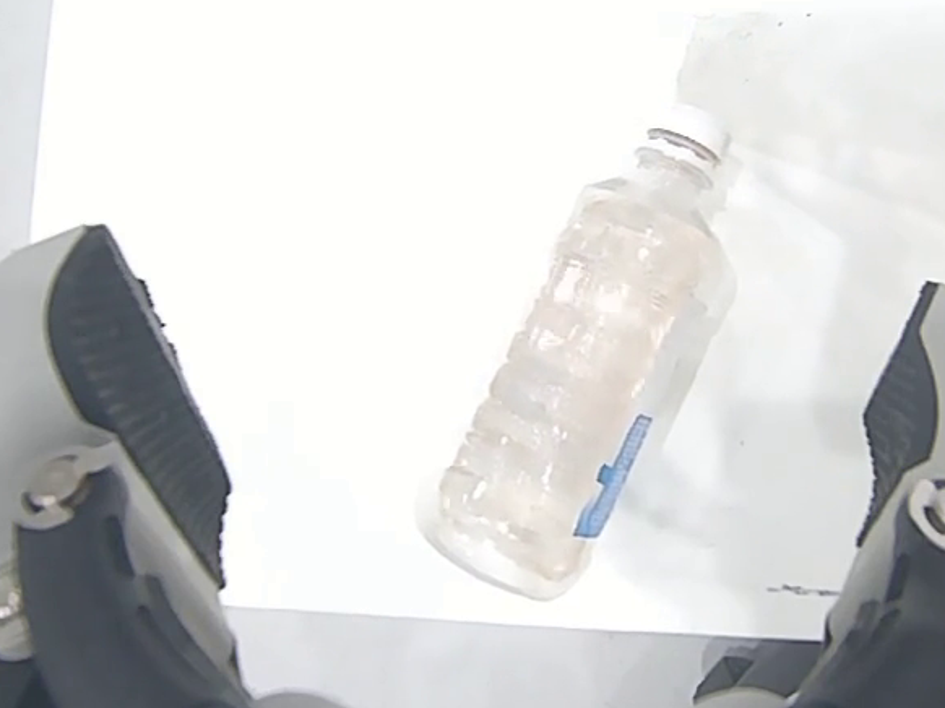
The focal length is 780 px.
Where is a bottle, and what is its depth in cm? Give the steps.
Pixel: (599, 367)
Edge pixels: (491, 580), (717, 123)
Span in the image = √((717 − 491)² + (580 − 123)²) = 510 px
Physical span ≈ 17.8 cm
Depth = focal length × physical span ÷ span in the image = 780 × 17.8 ÷ 510 = 27.2 cm
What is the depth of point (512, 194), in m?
0.337
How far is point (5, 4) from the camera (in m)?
1.130
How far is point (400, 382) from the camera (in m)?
0.335
